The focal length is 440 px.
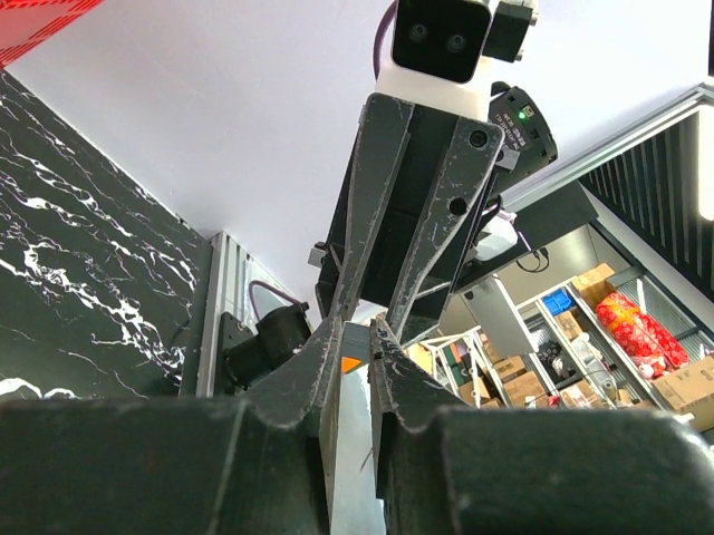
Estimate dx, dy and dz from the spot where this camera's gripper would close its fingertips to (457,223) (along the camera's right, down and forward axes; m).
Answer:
(0.045, -0.040, 0.038)

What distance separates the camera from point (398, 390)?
0.085 m

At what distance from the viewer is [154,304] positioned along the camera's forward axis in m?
0.570

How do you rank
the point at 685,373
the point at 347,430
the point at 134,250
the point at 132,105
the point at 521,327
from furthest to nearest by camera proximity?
the point at 685,373 → the point at 521,327 → the point at 347,430 → the point at 132,105 → the point at 134,250

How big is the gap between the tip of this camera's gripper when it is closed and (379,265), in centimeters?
7.8

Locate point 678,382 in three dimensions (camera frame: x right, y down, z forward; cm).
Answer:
(220.5, 76.7, 296.1)

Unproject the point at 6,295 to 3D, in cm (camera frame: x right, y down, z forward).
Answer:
(-32.4, 2.2, 39.5)

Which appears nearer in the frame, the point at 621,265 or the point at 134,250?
the point at 134,250

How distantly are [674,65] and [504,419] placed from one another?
3.246 ft

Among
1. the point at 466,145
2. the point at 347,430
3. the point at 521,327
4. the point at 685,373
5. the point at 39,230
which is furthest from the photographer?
the point at 685,373

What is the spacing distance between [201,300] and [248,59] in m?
0.372

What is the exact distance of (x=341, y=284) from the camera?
0.170m

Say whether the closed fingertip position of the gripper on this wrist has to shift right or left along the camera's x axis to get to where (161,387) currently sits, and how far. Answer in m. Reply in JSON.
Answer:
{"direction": "left", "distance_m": 0.229}

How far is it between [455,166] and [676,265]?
4.363 metres

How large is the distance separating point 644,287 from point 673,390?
116.7 centimetres

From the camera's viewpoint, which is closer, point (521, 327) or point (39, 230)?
point (39, 230)

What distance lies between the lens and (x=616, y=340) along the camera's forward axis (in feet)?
11.536

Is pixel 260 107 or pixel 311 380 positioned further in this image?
pixel 260 107

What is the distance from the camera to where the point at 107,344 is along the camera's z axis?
0.468 meters

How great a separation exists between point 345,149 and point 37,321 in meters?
0.533

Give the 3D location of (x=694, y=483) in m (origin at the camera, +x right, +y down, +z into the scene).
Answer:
(0.024, 0.015, 0.030)

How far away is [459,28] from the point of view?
192 millimetres

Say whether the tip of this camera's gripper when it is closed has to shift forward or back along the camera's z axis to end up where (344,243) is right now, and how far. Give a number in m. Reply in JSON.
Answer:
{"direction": "forward", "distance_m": 0.071}

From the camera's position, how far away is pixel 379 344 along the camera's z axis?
0.116m

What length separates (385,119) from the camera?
0.198 metres

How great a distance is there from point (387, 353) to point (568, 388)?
12.888ft

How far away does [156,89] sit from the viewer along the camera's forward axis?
0.648 meters
